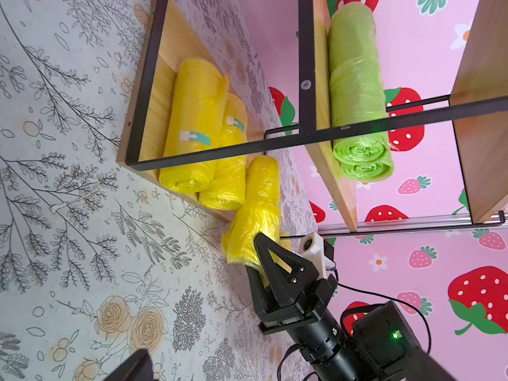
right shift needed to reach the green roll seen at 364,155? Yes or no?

yes

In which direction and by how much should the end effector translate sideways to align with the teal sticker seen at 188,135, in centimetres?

9.0 centimetres to the left, more or less.

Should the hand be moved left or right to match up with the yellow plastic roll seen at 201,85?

Easy: left.

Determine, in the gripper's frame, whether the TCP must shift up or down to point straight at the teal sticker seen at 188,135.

Go up.

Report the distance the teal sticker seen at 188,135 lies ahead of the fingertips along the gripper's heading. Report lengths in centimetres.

19.5 centimetres or so.

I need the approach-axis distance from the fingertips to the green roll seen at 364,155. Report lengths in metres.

About 0.183 metres, forward only.

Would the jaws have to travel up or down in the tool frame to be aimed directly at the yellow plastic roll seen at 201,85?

Move up.

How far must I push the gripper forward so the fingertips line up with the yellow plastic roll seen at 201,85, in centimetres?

24.2 centimetres.

